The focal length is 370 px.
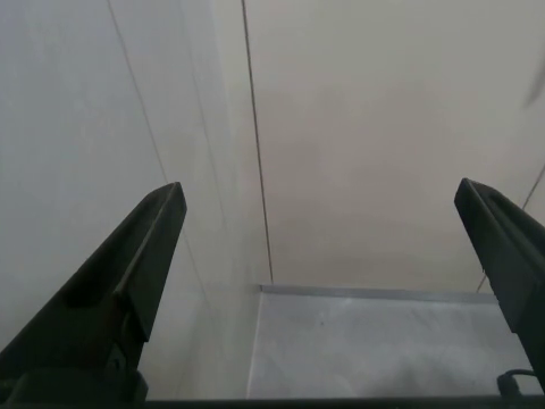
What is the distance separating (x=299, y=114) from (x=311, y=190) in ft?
0.43

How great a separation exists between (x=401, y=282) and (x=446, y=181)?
25.6 centimetres

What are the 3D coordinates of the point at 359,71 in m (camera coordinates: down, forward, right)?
(-0.155, 0.427, 0.101)

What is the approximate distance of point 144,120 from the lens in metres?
0.26

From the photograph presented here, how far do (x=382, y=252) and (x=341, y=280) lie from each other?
108mm

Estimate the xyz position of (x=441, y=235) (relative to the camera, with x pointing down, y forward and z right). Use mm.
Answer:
(52, 601, 281)

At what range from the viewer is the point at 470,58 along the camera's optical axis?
15.70 inches

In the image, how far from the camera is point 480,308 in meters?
0.75

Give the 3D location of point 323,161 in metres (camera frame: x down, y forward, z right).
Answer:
(-0.060, 0.524, 0.072)

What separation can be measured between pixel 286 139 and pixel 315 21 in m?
0.15

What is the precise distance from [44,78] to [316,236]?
0.52 metres

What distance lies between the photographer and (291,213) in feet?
1.97

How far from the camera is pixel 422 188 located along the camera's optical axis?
1.760ft

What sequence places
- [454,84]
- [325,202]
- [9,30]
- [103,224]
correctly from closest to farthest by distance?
[9,30]
[103,224]
[454,84]
[325,202]

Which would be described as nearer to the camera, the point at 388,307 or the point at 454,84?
the point at 454,84

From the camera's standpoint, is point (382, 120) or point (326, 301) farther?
point (326, 301)

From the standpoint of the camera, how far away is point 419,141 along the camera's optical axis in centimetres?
48.1

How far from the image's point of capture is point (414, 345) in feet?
2.33

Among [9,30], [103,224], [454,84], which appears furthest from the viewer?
[454,84]

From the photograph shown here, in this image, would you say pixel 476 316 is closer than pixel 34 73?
No

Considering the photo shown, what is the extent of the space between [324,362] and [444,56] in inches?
21.92

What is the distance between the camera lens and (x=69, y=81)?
180mm

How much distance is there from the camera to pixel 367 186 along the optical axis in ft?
1.80
